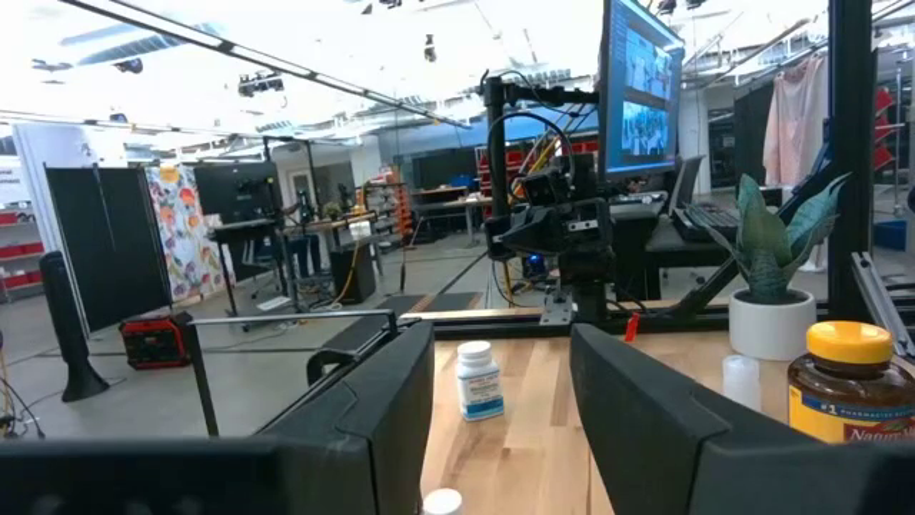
(1) What's the physical length of the white bottle at (478, 369)?
Solution: My estimate is 8.1 centimetres.
(2) Hey, how wide's the white bottle at (478, 369)?
Solution: It's about 4.6 centimetres across.
(3) What distance is the white bottle at (478, 369) from the camera at?
Solution: 50.3 centimetres from the camera.
